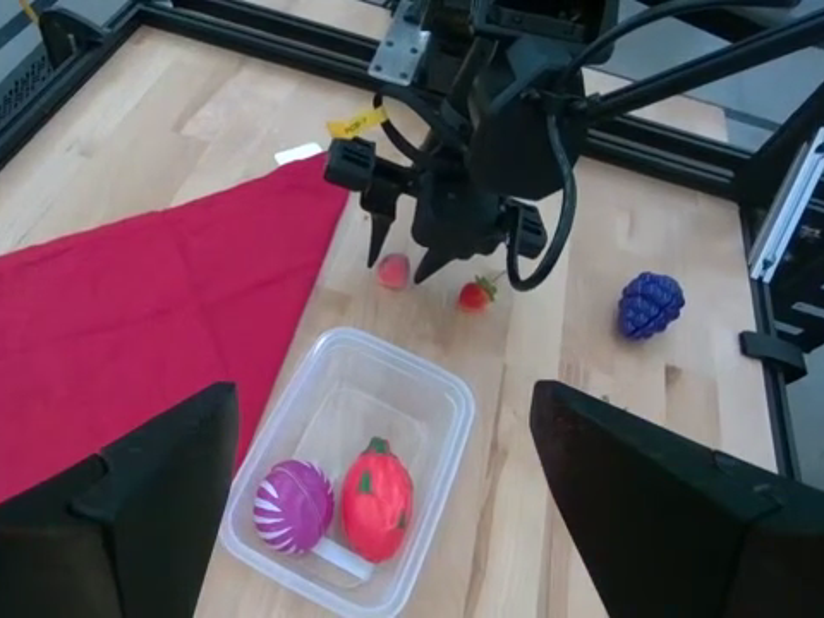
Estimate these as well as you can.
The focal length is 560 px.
The true width of the purple-and-white striped ball at pixel (294,498) is 2.0 inches.
The breadth of the large red fruit at pixel (378,490) is about 1.8 inches.
The object referred to as the large red fruit at pixel (378,490) is roughly 3.0 inches long.
Looking at the large red fruit at pixel (378,490) and the strawberry at pixel (393,268), the one further back is the strawberry.
